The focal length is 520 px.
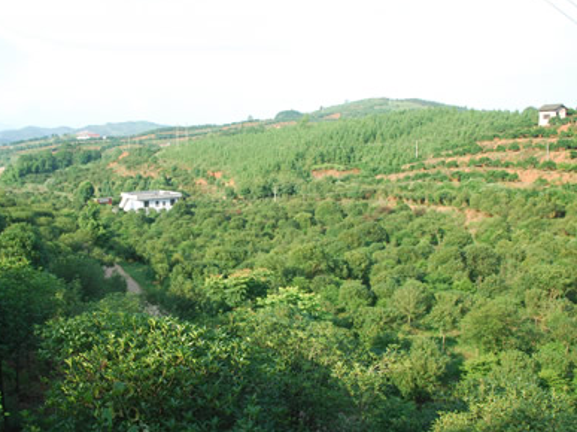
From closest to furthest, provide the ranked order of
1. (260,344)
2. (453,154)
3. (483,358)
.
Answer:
(260,344) < (483,358) < (453,154)

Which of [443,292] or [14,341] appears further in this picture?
[443,292]

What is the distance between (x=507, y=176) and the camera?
4714cm

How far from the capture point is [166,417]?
201 inches

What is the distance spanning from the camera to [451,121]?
3055 inches

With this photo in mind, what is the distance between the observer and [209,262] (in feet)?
106

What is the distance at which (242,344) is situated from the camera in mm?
6752

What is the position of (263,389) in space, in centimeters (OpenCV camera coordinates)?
(-33, 223, 656)

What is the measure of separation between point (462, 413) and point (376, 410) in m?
1.40

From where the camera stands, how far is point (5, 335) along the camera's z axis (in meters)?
9.78

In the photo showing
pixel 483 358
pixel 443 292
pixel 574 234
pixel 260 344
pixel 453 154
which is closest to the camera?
pixel 260 344

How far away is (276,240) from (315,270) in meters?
9.87

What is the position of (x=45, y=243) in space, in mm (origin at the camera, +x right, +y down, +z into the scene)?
(-12286, 1375, 24984)

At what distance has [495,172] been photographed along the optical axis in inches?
1898

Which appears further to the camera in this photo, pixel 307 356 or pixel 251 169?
pixel 251 169

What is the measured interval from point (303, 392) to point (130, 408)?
372cm

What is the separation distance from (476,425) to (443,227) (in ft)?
101

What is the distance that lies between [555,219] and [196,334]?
3460 centimetres

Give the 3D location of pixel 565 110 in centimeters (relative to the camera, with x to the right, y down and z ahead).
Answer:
(3032, -1149, 6238)

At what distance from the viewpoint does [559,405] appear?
921cm

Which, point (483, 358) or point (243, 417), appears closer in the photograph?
point (243, 417)

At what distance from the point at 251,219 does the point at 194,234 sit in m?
5.11

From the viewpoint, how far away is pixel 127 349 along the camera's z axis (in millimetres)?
5878
